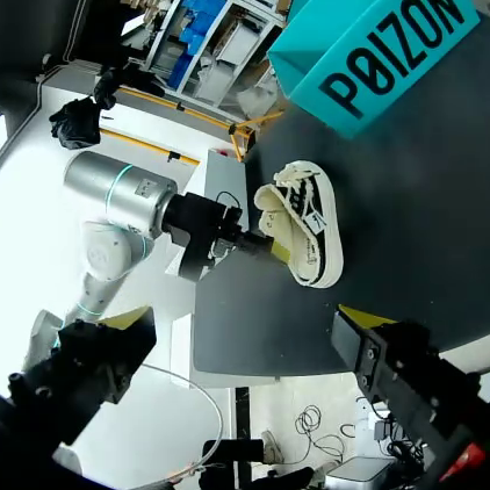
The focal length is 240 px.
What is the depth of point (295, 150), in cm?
57.5
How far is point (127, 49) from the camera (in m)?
2.347
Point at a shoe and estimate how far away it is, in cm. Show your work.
Position in the image: (310, 225)
Edges: (262, 232), (337, 220)
Size in the image = sqrt((337 - 262)^2 + (232 - 220)^2) = 76 px
True size ≈ 12.6 cm
Depth = focal length * true size / size in the image = 240 * 12.6 / 76 = 39.8 cm
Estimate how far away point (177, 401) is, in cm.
135.2
